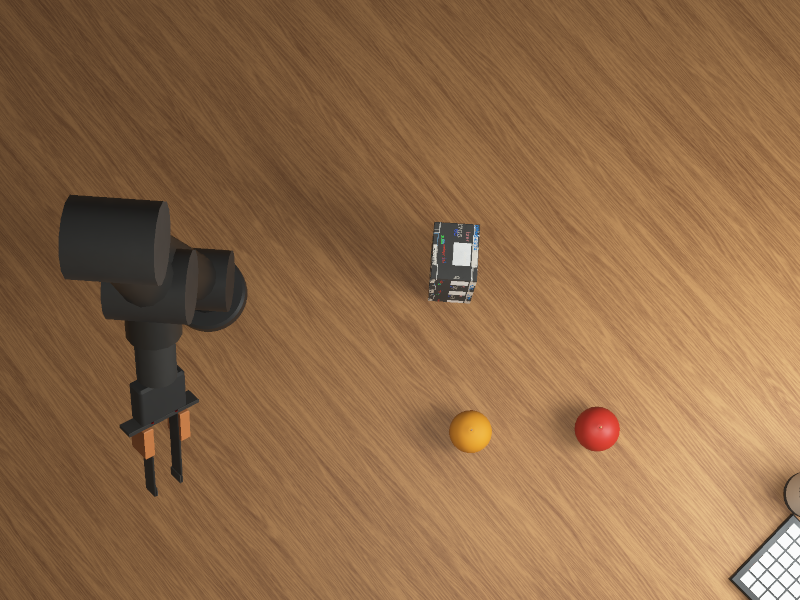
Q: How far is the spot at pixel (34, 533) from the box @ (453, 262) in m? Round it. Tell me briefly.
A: Looks like 0.7 metres.
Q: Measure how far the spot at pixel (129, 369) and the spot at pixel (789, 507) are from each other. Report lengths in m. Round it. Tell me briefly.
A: Looks like 1.0 metres.
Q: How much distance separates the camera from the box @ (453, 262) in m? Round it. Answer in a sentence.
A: It's 1.8 metres away.
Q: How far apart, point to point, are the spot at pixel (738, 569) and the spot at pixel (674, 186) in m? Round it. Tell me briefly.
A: Estimated: 0.6 metres.
